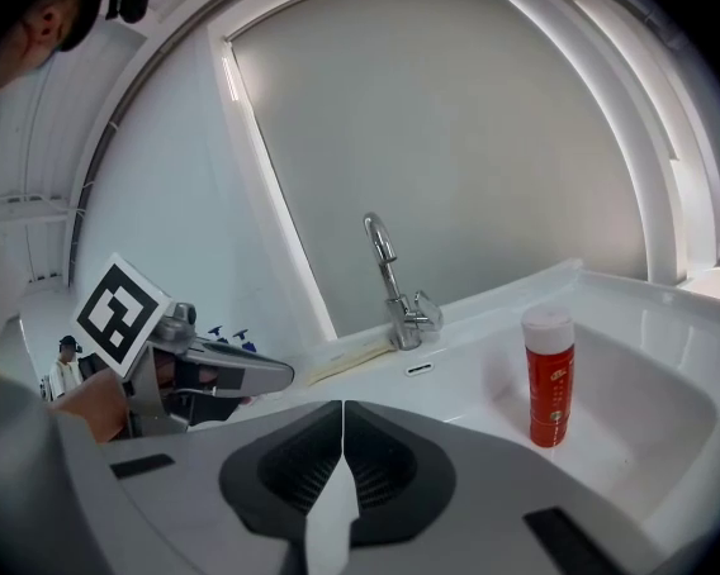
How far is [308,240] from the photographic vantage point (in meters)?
0.58

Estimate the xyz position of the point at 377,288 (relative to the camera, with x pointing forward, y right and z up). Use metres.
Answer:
(0.564, 0.051, -0.002)

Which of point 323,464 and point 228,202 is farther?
point 228,202

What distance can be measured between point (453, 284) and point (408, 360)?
30.0cm

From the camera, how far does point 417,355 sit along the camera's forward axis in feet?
1.11

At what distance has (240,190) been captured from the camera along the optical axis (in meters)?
0.43

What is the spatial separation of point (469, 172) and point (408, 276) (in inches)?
14.07

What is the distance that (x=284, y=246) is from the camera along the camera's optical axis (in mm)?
526

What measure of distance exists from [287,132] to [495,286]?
82.8 cm

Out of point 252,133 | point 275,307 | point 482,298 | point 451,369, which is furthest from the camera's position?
point 252,133

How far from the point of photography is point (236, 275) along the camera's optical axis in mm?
472

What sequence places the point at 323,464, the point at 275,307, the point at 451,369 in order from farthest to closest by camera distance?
the point at 275,307 > the point at 451,369 > the point at 323,464

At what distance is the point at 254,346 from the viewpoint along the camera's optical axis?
1.193ft

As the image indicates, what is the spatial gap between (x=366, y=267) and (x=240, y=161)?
18.84 inches

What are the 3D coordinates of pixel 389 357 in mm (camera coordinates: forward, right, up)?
(362, 60, -139)

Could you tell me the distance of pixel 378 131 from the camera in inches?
19.56

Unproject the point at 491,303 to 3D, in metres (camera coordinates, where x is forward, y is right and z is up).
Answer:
(0.378, 0.288, -0.031)

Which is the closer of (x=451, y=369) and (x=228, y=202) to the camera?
(x=451, y=369)

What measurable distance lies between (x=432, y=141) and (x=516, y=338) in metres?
0.56

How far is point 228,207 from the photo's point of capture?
0.45 m

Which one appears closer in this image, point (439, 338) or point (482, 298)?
point (439, 338)

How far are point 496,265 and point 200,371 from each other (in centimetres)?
66.5

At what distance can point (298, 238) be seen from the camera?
22.88 inches
